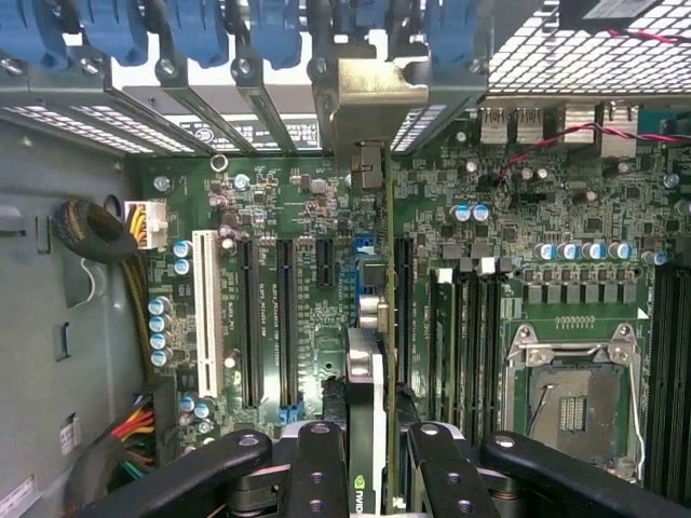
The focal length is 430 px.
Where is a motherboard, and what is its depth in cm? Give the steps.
Location: (524, 275)
Edges: (149, 274), (652, 307)
Span in the image = √((652 − 149)² + (307 − 274)²) = 504 px
True span ≈ 27.3 cm
Distance = focal length × true span / span in the image = 430 × 27.3 / 504 = 23.3 cm
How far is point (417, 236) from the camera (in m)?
0.226
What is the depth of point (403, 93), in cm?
11.4
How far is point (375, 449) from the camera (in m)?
0.131
